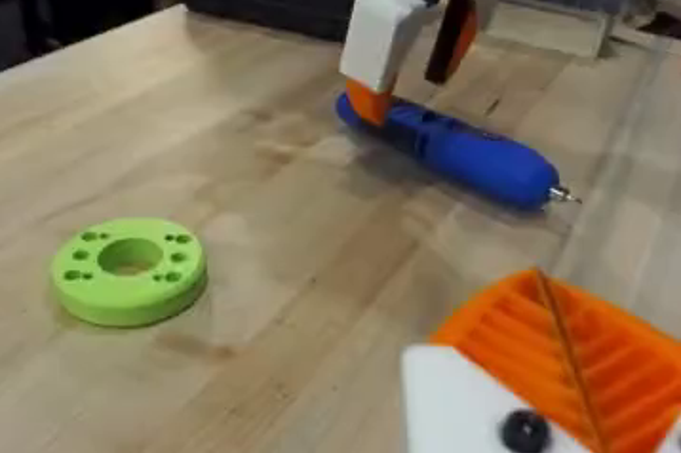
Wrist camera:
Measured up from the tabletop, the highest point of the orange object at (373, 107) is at 0.07 m.
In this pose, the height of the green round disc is 0.02 m.
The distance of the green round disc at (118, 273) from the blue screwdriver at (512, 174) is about 0.28 m.
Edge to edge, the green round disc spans 0.09 m.
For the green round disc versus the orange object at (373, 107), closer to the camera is the green round disc.
